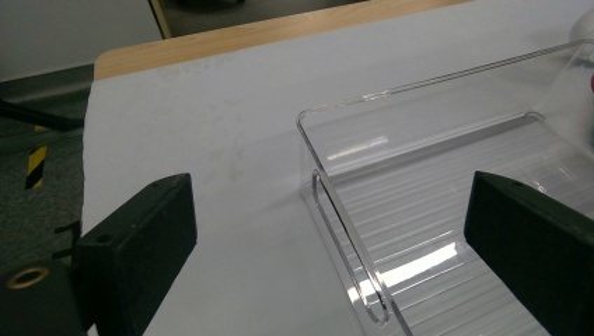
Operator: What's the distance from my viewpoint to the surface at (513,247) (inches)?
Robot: 3.2 inches
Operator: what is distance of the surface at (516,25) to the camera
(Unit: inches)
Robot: 15.9 inches
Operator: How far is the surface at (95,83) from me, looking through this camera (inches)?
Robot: 13.2 inches
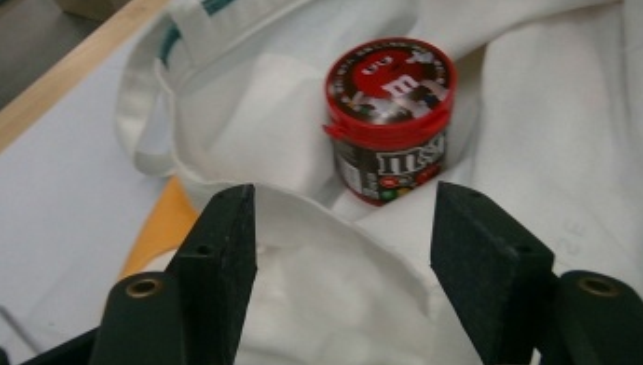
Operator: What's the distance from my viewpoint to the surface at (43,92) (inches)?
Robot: 16.4 inches
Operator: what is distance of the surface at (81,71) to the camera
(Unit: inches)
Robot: 16.7 inches
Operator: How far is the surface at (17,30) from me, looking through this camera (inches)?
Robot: 68.0 inches
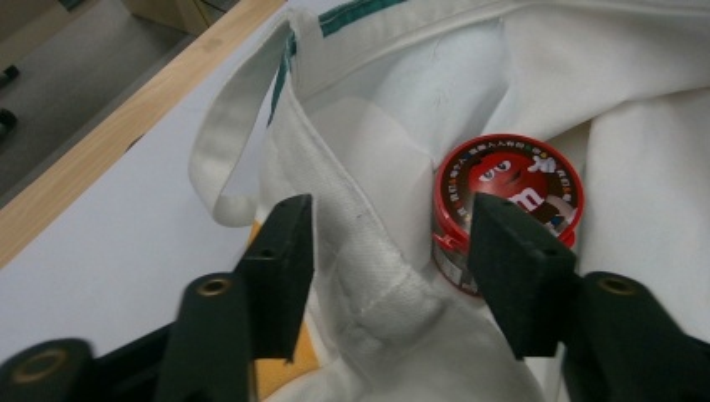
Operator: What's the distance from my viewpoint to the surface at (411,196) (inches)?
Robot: 7.9 inches
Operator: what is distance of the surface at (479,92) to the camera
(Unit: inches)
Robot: 8.8 inches
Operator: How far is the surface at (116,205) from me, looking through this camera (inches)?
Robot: 11.8 inches
